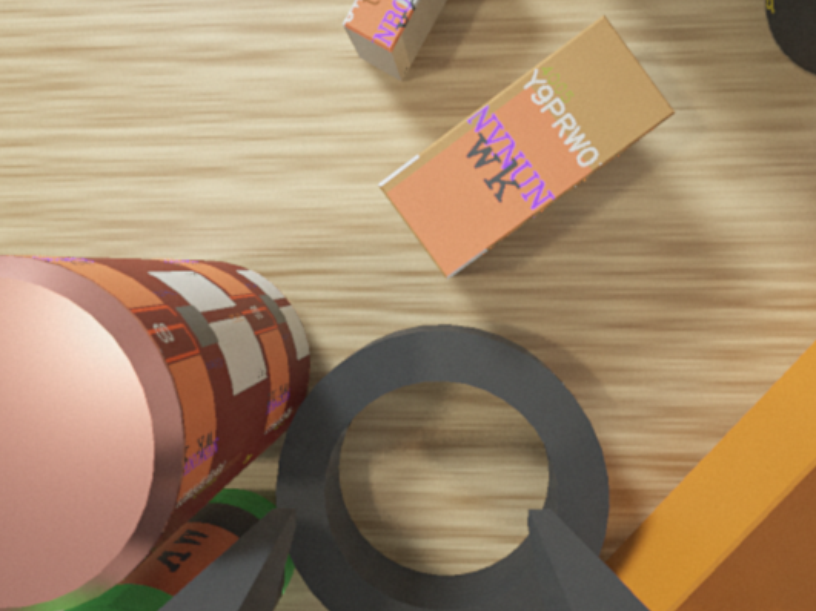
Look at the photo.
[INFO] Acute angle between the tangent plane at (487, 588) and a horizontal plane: 90 deg
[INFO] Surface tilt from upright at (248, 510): 1 deg
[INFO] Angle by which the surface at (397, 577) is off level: 90 deg
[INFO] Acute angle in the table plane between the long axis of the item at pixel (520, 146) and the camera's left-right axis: 36 deg
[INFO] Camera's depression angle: 84 deg
